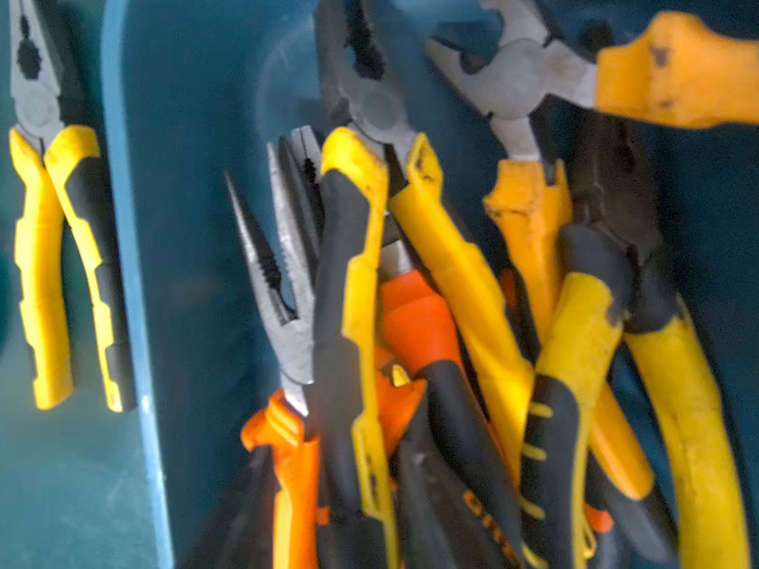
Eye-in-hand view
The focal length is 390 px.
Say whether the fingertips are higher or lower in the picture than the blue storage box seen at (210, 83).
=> lower
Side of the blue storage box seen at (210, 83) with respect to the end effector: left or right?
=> left
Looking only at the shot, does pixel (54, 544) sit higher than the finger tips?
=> no
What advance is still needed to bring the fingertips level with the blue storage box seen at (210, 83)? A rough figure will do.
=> about 0.07 meters
